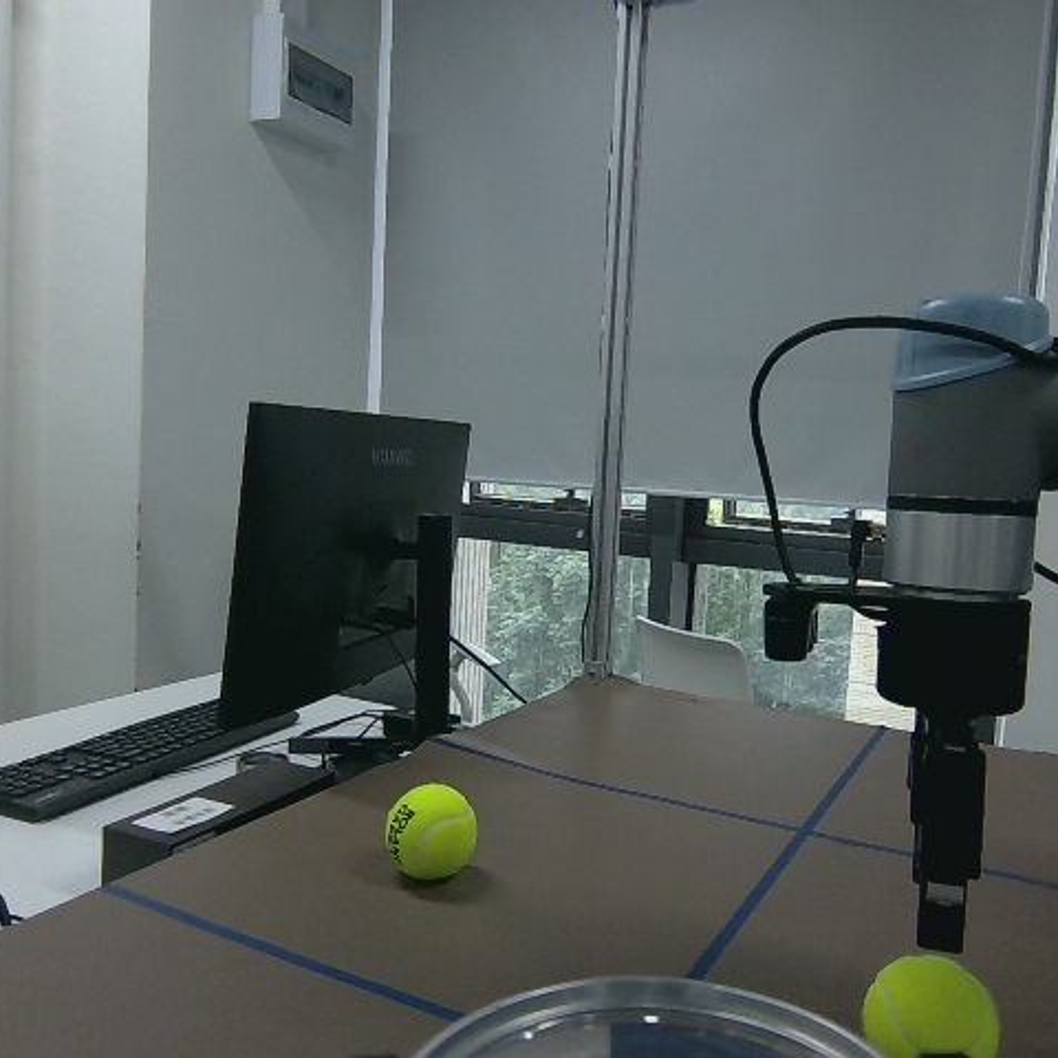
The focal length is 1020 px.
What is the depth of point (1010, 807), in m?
0.984
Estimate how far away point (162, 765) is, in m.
1.234
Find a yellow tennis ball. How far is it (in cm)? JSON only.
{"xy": [924, 1003], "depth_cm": 52.2}
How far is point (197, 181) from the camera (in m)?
2.339
